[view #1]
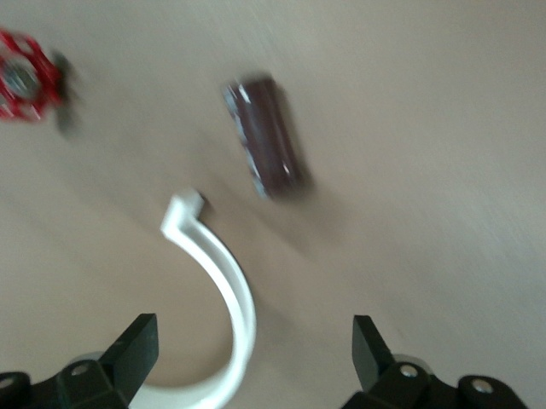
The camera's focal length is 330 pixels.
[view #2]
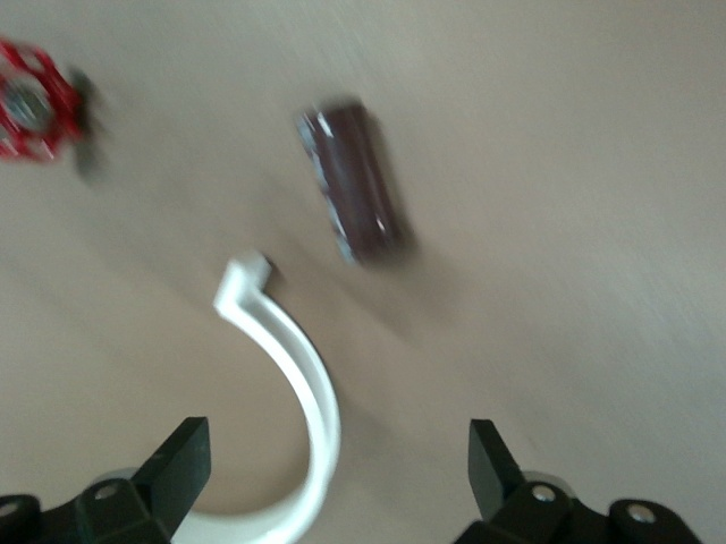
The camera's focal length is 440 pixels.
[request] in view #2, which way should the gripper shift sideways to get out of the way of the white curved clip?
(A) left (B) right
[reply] (B)
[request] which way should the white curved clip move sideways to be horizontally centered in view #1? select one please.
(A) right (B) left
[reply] (A)
